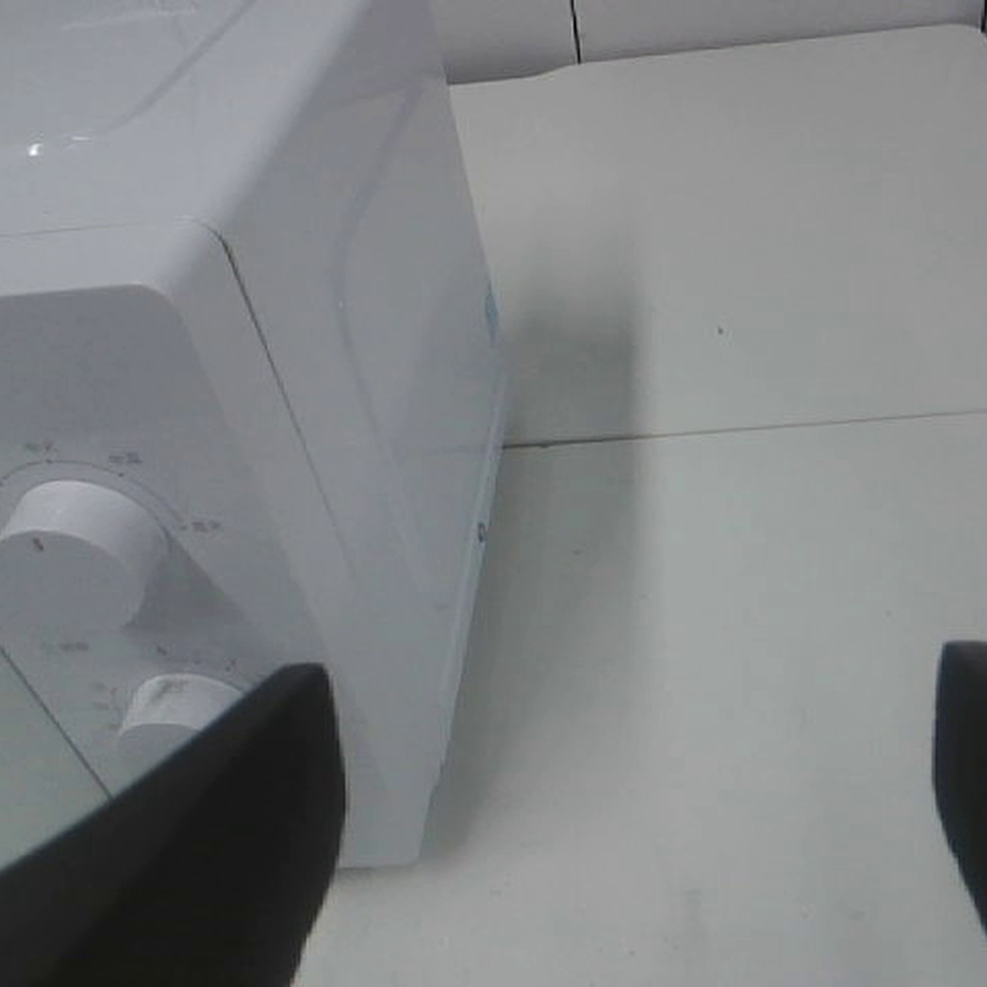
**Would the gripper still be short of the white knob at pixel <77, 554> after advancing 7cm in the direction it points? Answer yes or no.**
Yes

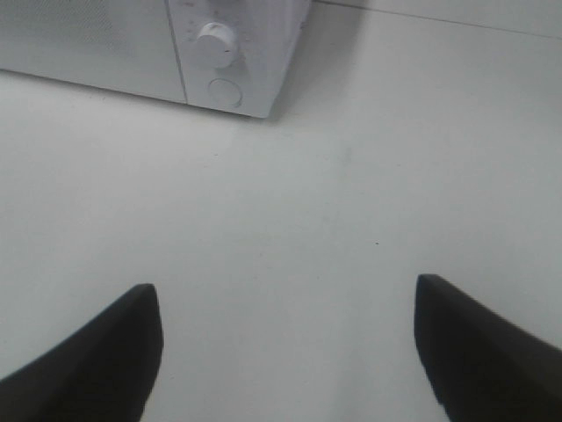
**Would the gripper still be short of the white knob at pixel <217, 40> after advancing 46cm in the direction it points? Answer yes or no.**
No

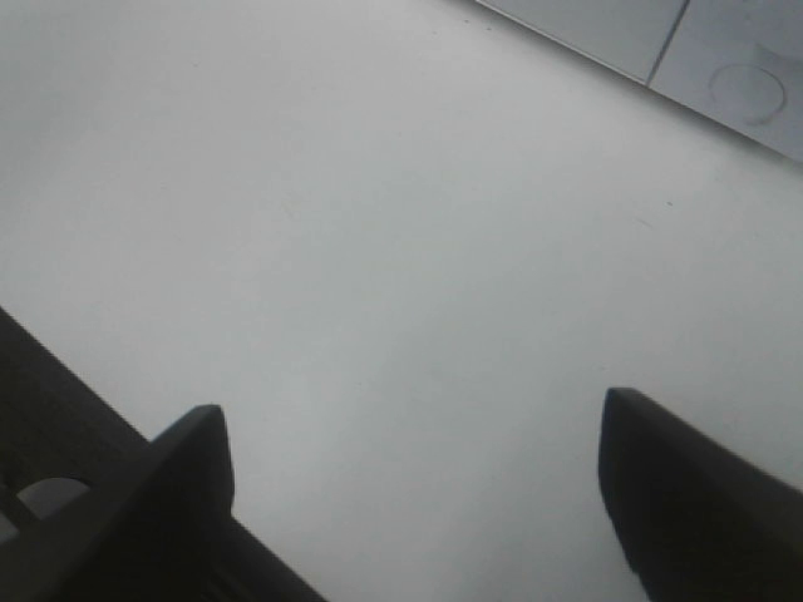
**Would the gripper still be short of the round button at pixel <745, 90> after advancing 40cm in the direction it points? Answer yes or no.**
No

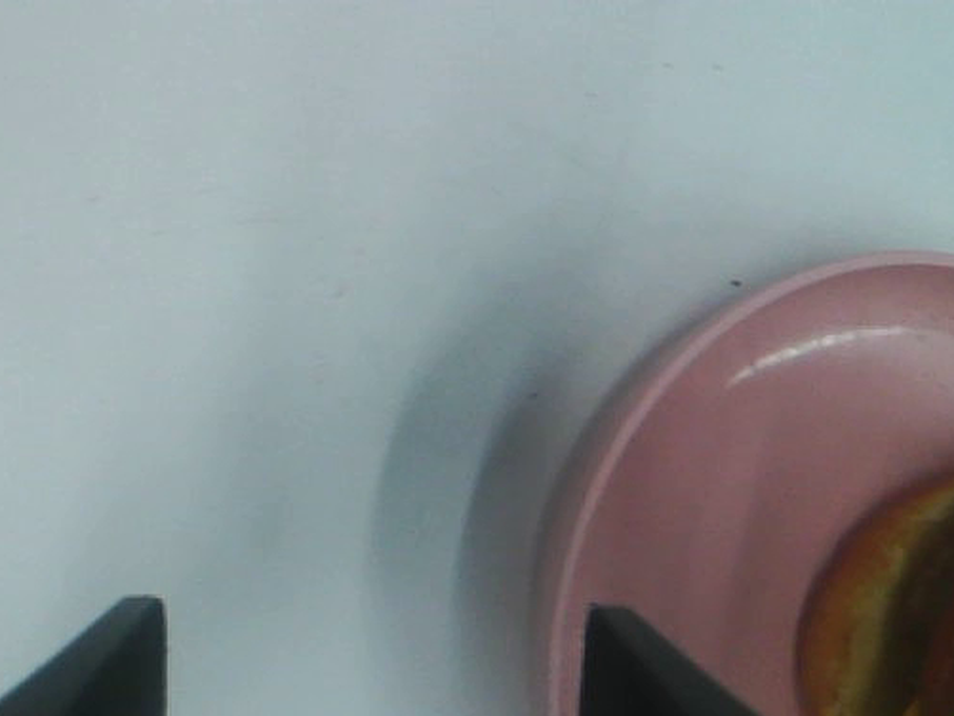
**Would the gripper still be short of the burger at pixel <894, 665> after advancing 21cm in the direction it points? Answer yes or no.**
No

